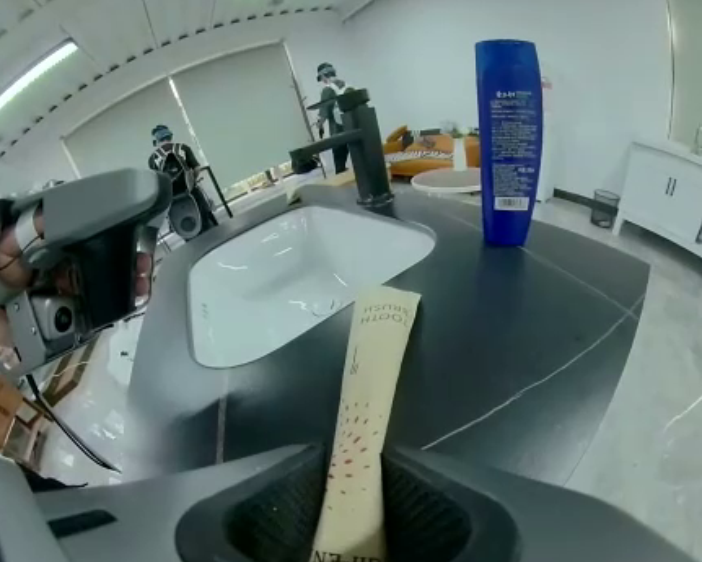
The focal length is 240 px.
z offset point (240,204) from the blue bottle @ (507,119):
3522 mm
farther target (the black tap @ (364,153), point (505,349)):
The black tap @ (364,153)
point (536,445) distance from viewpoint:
89 mm
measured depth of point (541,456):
83 mm
